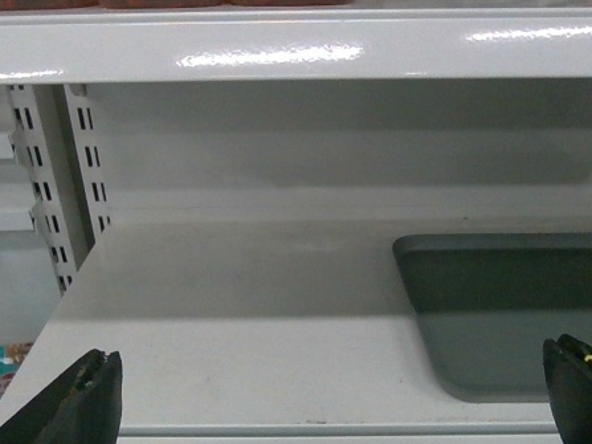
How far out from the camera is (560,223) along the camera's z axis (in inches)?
26.96

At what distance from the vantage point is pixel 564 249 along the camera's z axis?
635mm

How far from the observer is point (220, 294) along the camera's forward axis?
1.820 ft

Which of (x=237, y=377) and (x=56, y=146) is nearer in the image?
(x=237, y=377)

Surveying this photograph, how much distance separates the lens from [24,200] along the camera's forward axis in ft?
2.19

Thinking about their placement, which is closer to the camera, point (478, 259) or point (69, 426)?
point (69, 426)

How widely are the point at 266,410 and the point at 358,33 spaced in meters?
0.29

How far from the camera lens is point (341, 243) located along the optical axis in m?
0.64

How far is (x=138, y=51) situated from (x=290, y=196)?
44.7 cm

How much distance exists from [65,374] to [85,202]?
0.65 metres

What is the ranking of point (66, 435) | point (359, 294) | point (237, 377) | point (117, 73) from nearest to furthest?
point (66, 435) < point (117, 73) < point (237, 377) < point (359, 294)

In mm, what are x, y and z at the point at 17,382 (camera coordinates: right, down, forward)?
(-234, 135, 440)

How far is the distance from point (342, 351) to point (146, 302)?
0.21m

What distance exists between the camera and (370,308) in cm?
52.9

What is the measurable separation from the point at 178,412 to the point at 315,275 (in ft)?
0.74

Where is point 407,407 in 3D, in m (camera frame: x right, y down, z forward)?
(0.086, 0.144, 0.414)

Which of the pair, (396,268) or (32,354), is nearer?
(32,354)

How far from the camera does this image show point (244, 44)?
24.4cm

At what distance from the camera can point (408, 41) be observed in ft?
0.80

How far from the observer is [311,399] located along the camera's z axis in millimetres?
422

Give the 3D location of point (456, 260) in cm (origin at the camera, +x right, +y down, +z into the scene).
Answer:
(18.1, 4.3, 61.0)

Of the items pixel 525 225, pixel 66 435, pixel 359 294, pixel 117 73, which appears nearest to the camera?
pixel 66 435

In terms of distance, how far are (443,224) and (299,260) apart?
196mm
